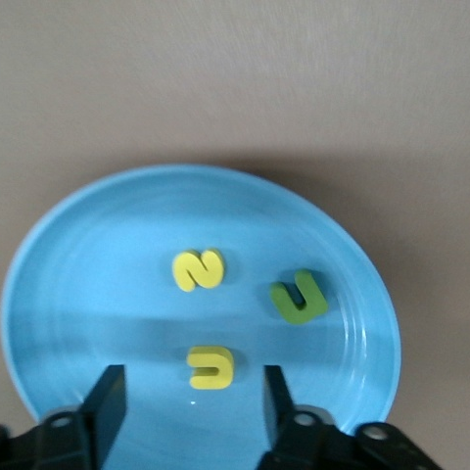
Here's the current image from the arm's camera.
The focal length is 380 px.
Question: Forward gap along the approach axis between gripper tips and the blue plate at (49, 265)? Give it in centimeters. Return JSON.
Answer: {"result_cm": 3.0}

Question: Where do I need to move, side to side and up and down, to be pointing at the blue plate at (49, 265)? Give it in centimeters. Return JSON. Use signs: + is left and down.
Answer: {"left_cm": 7.4, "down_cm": -4.6}

